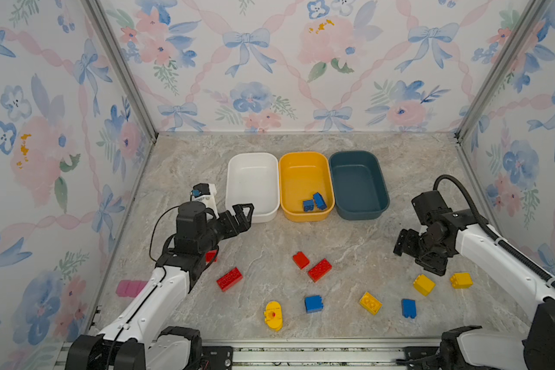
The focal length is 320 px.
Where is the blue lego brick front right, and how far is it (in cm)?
(408, 305), 84.2 cm
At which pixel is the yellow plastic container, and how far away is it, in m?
(306, 187), 1.060 m
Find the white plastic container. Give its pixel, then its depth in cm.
(246, 173), 114.2 cm
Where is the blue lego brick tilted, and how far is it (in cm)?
(320, 203), 100.2 cm
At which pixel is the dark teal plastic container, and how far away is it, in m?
(360, 189), 1.066 m
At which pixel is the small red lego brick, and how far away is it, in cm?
(300, 258), 91.6 cm
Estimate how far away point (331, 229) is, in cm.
98.6
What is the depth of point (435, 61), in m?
1.03
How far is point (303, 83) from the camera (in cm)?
110.3
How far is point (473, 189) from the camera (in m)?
1.10
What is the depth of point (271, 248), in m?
0.95
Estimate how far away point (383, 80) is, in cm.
109.3
